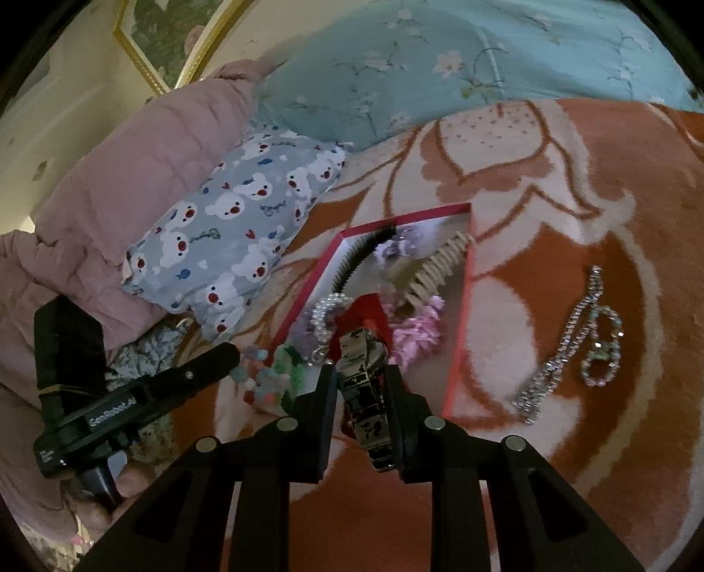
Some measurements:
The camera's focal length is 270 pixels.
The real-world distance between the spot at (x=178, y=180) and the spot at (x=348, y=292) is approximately 48 cm.
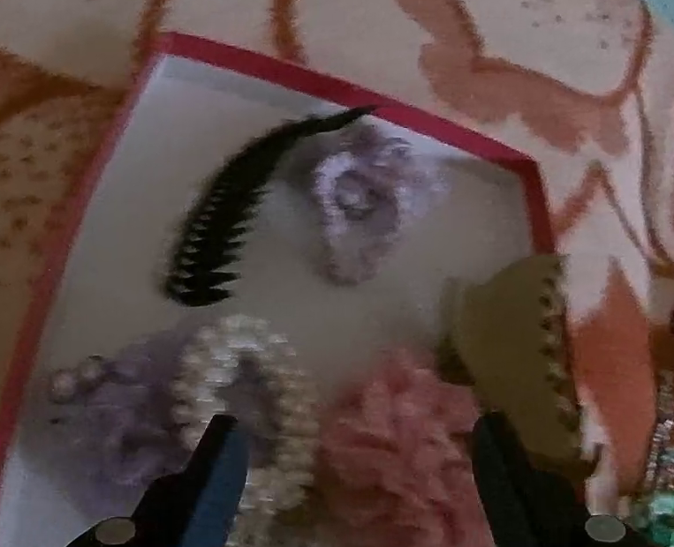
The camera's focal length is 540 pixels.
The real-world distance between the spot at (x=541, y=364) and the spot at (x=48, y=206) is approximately 20 cm.
